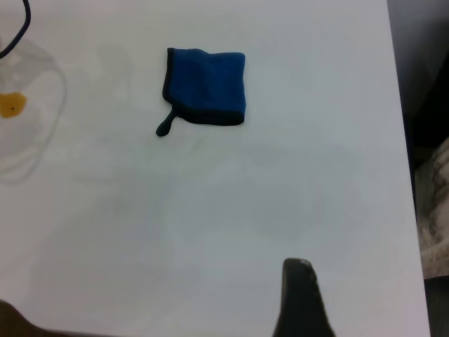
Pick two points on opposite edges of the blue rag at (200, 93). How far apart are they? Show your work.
Physical span ≈ 11.1 cm
Endpoints: (162, 92), (244, 96)
Span in the image = √((244 − 162)² + (96 − 92)²) = 82 px
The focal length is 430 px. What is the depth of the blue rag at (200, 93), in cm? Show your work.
Depth = focal length × physical span ÷ span in the image = 430 × 11.1 ÷ 82 = 58.2 cm
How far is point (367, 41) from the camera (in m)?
0.633
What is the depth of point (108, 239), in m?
0.492
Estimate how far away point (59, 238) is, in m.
0.493
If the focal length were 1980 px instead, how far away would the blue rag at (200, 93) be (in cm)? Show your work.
Depth = focal length × physical span ÷ span in the image = 1980 × 11.1 ÷ 82 = 268.0 cm
